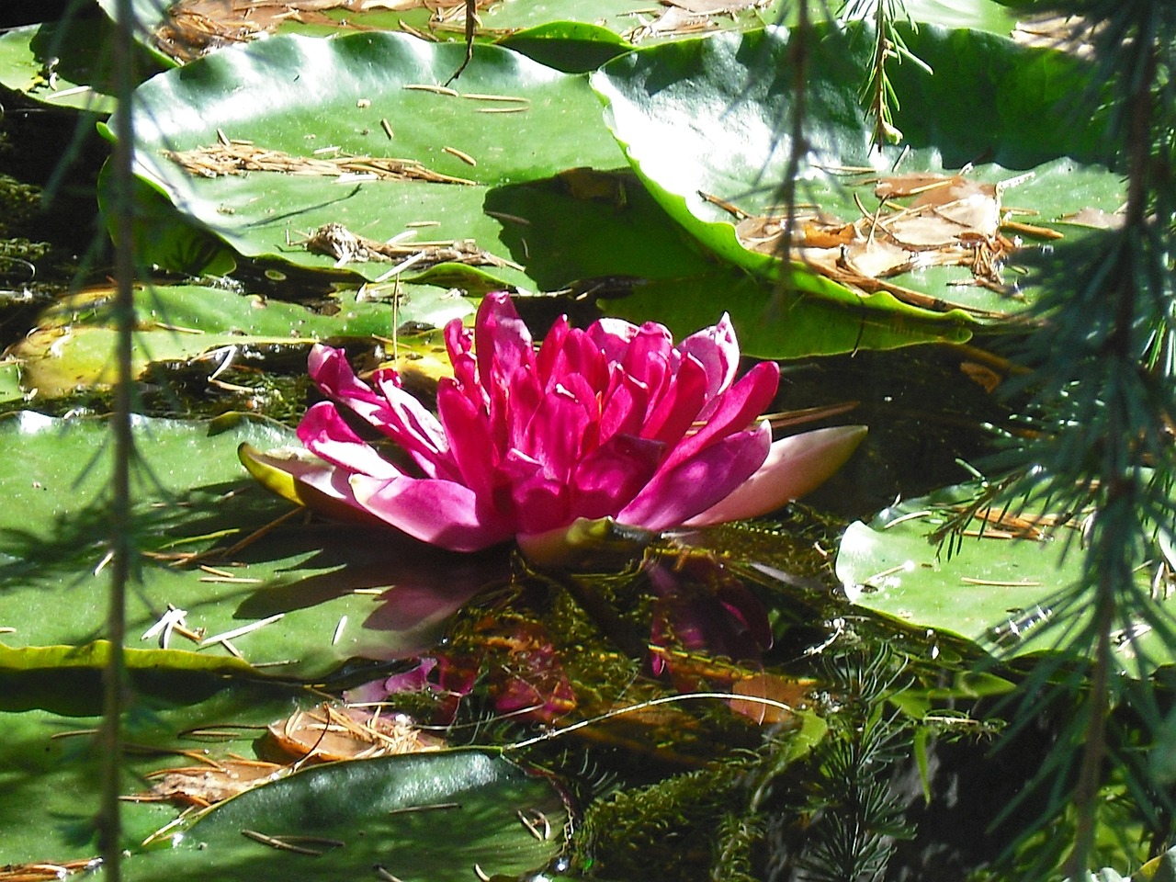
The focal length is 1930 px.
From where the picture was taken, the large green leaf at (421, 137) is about fifty-six centimetres away.
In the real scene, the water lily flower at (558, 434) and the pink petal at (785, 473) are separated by five centimetres, point to point.
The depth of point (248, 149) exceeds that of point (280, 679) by seventeen centimetres.
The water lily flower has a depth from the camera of forty centimetres.
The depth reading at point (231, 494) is forty-three centimetres.
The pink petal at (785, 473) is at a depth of forty-two centimetres.
